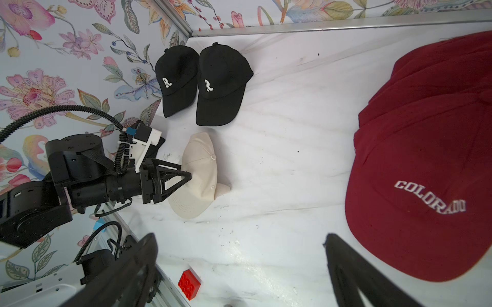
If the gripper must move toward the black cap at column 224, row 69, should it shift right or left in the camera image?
Left.
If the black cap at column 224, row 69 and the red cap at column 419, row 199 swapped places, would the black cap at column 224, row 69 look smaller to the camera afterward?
No.
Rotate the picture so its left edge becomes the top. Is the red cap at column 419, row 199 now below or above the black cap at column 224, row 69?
Below.
